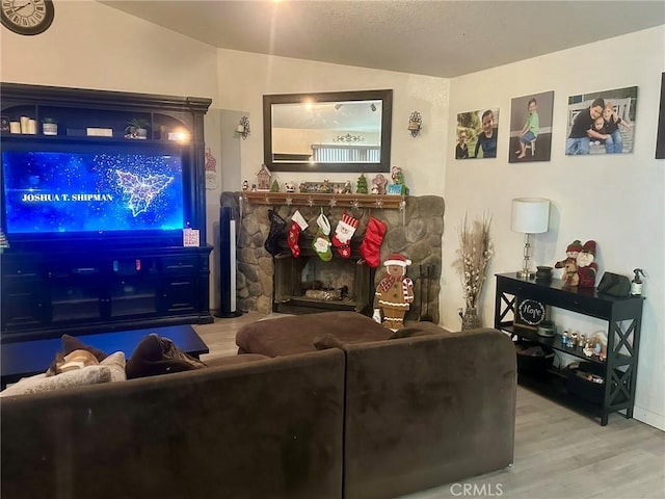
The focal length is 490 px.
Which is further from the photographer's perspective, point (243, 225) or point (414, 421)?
point (243, 225)

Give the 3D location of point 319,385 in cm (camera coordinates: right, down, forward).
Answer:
(-5, 54, 195)

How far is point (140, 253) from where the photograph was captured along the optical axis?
14.8 feet

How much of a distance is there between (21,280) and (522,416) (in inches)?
159

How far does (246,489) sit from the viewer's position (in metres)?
1.87

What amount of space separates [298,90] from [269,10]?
4.48 feet

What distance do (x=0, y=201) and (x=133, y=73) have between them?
1.65 meters

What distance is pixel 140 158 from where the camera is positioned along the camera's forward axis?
4590 mm

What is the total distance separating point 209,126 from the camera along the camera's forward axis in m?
5.14

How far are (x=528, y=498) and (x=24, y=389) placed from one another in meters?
2.10

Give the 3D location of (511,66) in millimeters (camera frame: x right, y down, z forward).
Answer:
(1431, -1465, 3939)

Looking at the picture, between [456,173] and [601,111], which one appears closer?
[601,111]

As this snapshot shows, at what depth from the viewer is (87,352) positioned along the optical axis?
208cm

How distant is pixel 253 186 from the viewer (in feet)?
17.4

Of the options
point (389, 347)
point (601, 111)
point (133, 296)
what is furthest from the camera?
point (133, 296)

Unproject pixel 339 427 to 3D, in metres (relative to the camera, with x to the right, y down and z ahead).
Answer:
(0.03, 0.73, 2.01)

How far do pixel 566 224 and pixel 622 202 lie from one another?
0.44 metres

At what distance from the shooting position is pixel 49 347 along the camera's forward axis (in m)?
3.01

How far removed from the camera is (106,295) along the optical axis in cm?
448

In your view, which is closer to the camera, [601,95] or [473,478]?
[473,478]

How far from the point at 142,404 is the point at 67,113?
3791mm

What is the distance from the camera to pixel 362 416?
2.05m

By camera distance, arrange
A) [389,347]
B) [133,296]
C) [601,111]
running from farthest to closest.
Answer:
[133,296] > [601,111] > [389,347]
